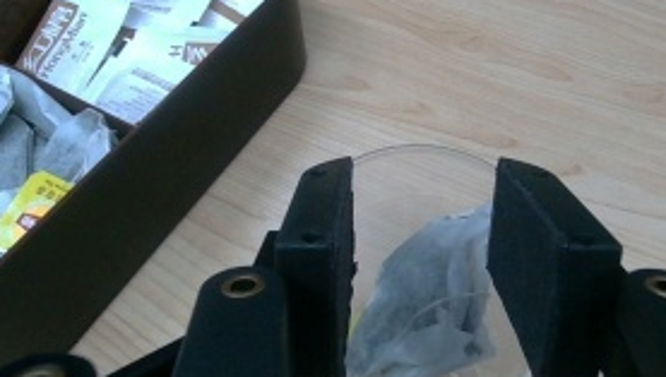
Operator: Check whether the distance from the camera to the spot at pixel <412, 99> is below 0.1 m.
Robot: Nope
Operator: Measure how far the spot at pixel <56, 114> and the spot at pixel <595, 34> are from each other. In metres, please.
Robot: 0.282
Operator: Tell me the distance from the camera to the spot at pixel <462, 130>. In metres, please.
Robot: 0.262
